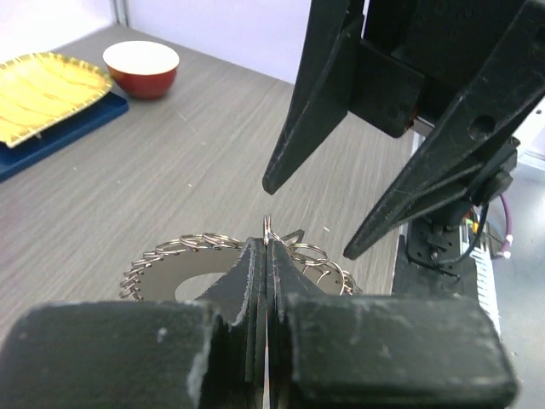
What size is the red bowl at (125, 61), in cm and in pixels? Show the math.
Physical span ≈ 10.5 cm
Edge pixels: (106, 64), (176, 74)
Apparent span = √((176 - 106)² + (74 - 64)²) = 71 px
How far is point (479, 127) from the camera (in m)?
0.127
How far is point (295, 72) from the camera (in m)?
0.716
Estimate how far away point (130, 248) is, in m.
0.374
